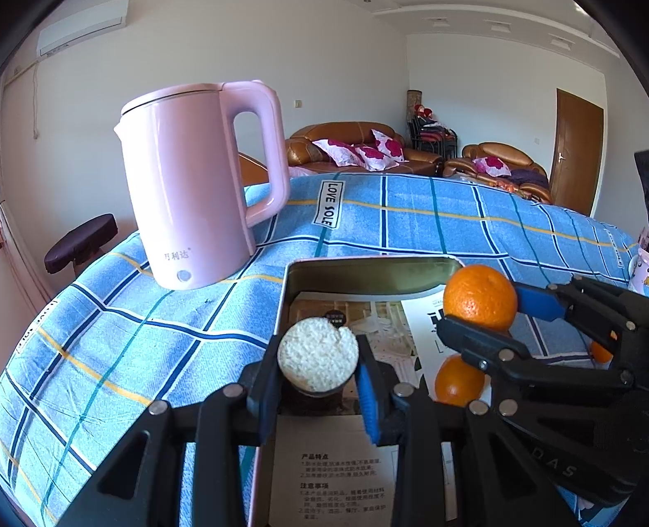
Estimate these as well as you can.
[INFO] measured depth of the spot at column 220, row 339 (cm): 19
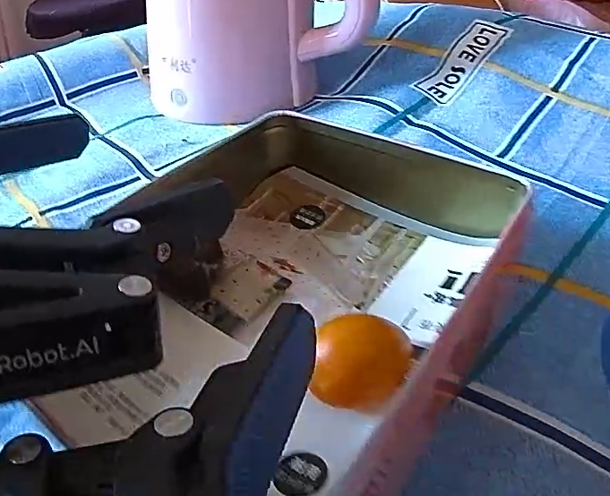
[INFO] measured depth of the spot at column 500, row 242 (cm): 19
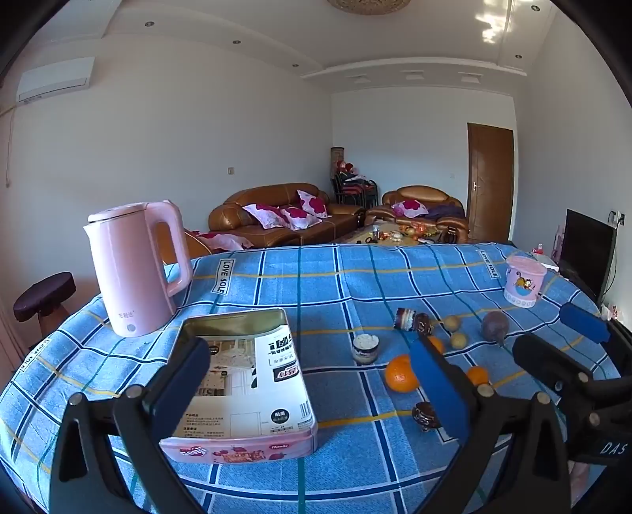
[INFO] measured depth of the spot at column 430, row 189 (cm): 339
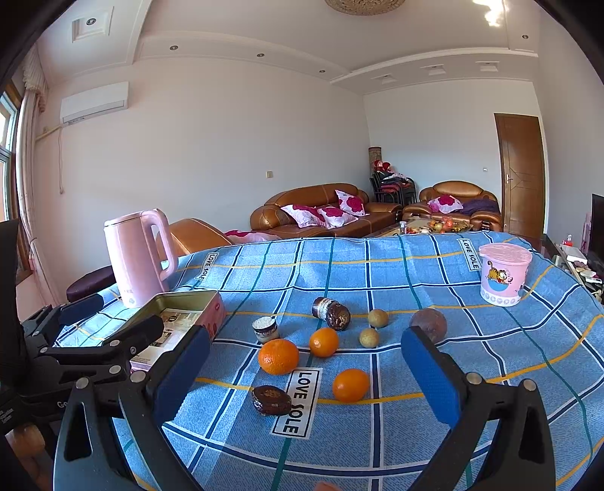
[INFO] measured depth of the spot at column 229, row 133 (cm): 235
